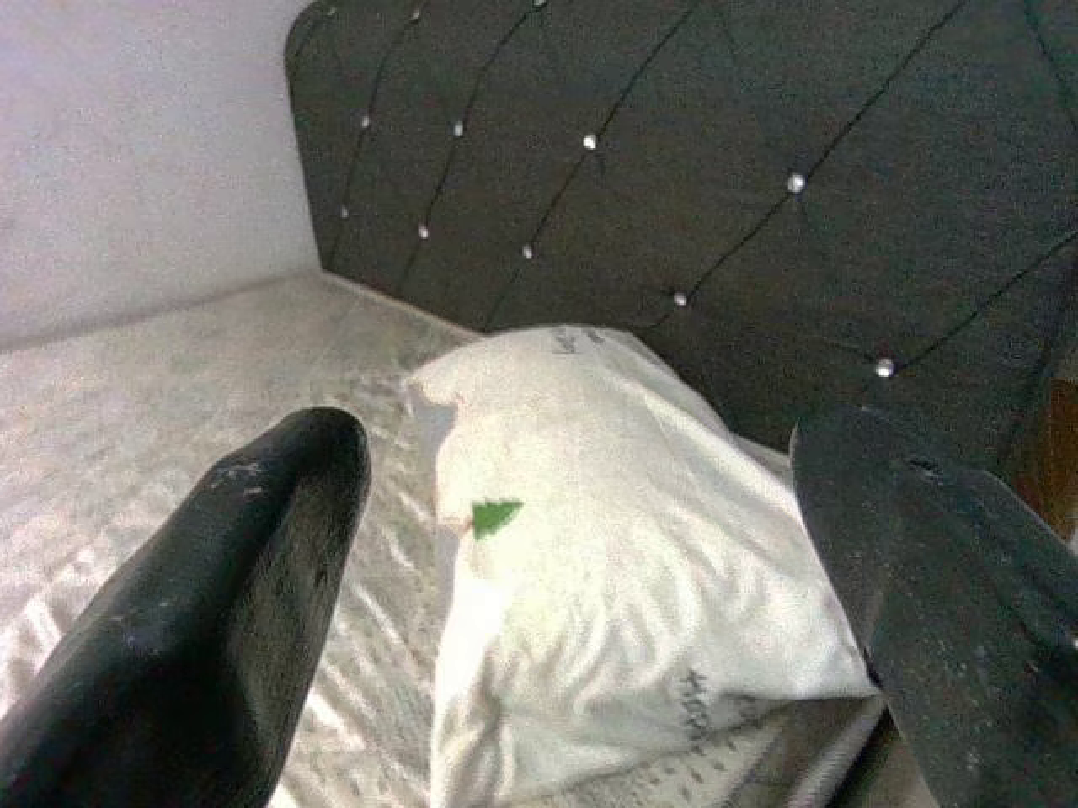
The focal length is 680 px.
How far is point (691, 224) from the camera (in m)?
0.83
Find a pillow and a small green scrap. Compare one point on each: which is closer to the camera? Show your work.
Pillow: at (642, 590), depth: about 50.2 cm
Small green scrap: at (492, 517), depth: about 57.4 cm
Depths: 50.2 < 57.4
Closer to the camera: pillow
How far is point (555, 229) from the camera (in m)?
0.99
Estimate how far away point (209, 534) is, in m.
0.07
